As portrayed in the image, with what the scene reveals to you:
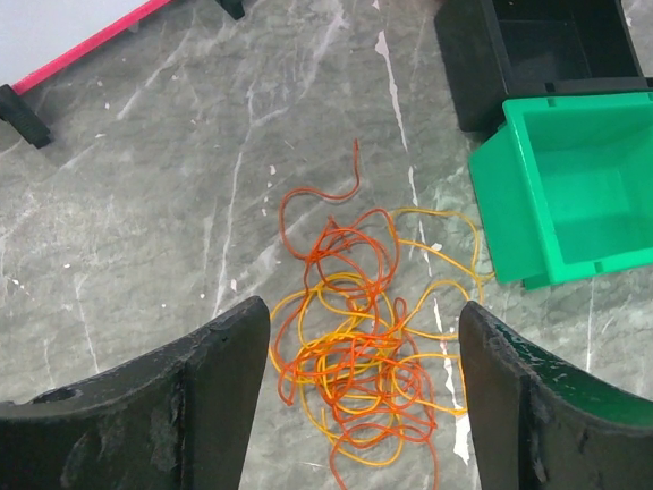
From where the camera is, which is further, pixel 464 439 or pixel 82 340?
pixel 464 439

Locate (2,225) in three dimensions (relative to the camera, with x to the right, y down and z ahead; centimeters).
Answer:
(-18.6, -1.1, 30.5)

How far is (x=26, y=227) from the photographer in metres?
0.307

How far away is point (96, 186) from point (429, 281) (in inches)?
8.87

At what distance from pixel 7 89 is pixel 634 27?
511 millimetres

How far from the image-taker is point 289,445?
1.011 feet

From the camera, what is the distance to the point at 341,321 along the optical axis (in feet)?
1.081

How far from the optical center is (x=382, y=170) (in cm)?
35.8

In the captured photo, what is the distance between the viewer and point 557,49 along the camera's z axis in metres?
0.413

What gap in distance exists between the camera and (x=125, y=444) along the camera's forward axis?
0.229ft

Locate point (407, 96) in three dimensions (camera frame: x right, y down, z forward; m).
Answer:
(0.064, -0.115, 0.375)

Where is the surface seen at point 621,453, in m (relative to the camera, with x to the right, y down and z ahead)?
(0.030, 0.021, 0.046)

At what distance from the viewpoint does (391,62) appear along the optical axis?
0.378m

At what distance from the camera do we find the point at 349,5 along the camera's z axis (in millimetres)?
382

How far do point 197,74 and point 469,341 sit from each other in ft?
0.952

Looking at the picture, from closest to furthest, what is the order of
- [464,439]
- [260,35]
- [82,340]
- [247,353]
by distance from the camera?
1. [247,353]
2. [82,340]
3. [464,439]
4. [260,35]

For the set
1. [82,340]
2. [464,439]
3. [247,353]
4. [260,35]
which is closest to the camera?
[247,353]

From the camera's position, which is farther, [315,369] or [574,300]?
[574,300]

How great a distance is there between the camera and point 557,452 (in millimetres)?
64

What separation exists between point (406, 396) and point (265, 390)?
9.2 cm

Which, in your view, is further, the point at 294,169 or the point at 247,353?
the point at 294,169

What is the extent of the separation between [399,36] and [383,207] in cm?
14.3

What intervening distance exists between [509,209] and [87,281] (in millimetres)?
270
